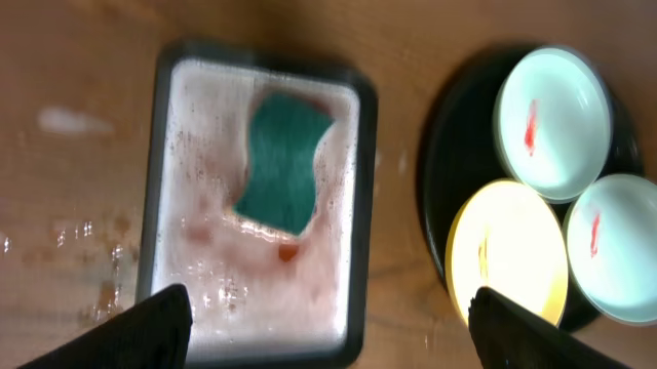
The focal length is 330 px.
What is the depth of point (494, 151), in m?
0.396
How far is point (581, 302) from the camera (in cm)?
42.9
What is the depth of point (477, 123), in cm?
38.8
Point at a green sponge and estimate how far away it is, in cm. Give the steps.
Pixel: (288, 127)
Edges: (270, 226), (295, 98)
Size in pixels = √((295 − 270)² + (226 − 98)²) = 130 px
True size ≈ 11.5 cm
Distance from the camera = focal length × true size / size in pixels = 330 × 11.5 / 130 = 29.2 cm
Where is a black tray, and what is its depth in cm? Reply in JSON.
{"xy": [459, 165], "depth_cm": 37.9}
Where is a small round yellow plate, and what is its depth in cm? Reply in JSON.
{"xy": [505, 256], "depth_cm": 39.6}
